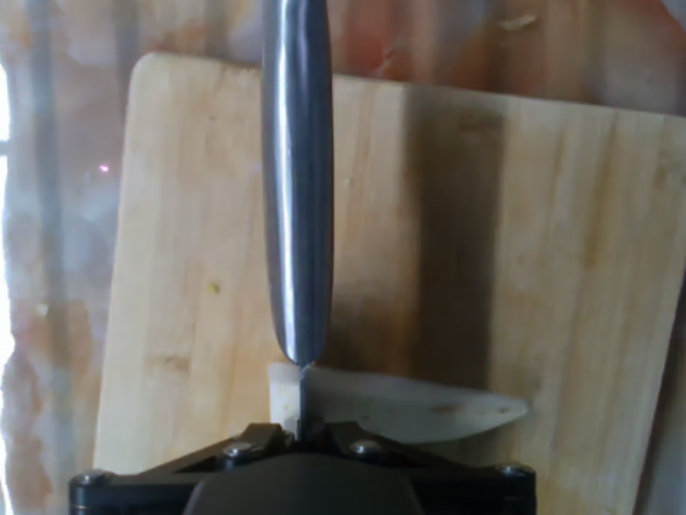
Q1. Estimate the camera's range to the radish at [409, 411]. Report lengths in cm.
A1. 26.1cm

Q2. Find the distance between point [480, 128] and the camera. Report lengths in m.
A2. 0.268m

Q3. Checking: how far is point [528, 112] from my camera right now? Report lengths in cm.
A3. 26.7cm

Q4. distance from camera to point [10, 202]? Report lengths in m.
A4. 0.292m

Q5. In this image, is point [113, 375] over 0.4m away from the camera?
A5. No

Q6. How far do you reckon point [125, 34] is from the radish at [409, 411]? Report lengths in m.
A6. 0.200m

